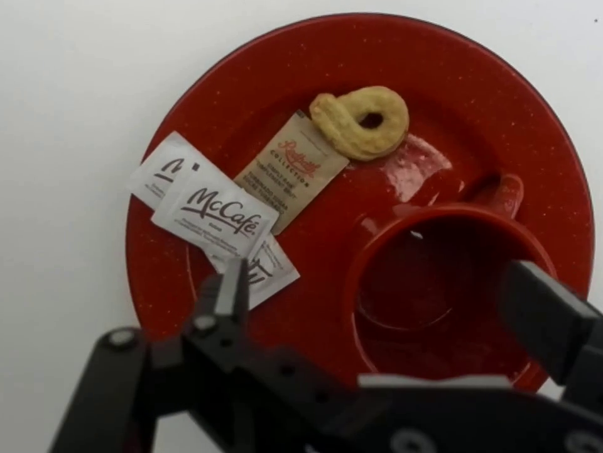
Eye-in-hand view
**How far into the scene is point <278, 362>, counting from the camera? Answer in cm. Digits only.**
9.3

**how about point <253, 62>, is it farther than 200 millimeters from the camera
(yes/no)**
Yes.

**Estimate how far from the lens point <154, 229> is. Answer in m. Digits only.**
0.270

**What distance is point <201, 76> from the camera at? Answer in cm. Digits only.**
25.4

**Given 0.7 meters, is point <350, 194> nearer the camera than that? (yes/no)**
Yes.

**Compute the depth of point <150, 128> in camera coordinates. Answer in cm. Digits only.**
27.7

